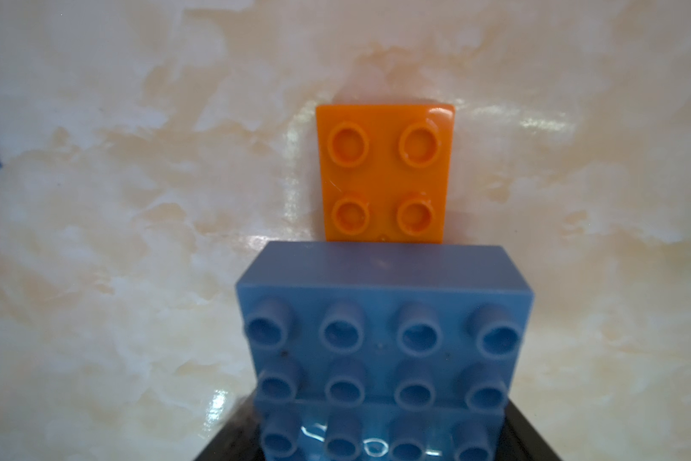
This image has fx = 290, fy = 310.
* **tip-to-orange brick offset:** 0.00 m left, 0.07 m up and 0.01 m forward.
